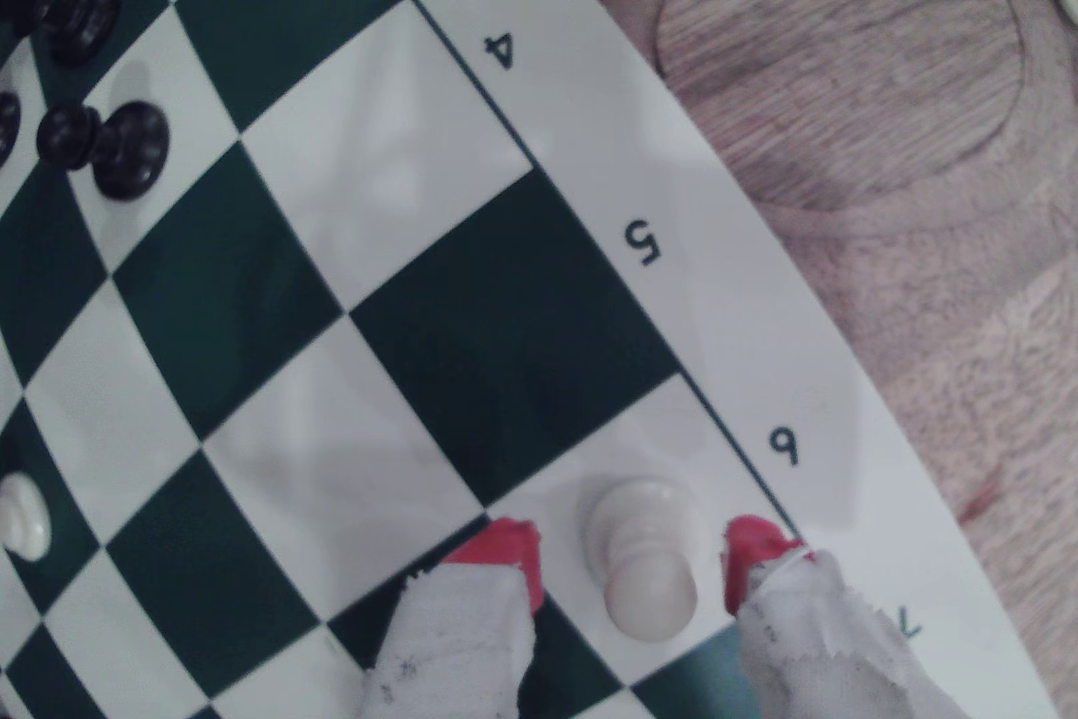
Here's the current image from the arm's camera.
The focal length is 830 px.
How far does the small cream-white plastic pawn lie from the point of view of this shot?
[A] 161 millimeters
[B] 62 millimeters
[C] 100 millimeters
C
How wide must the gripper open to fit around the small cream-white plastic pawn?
18 millimeters
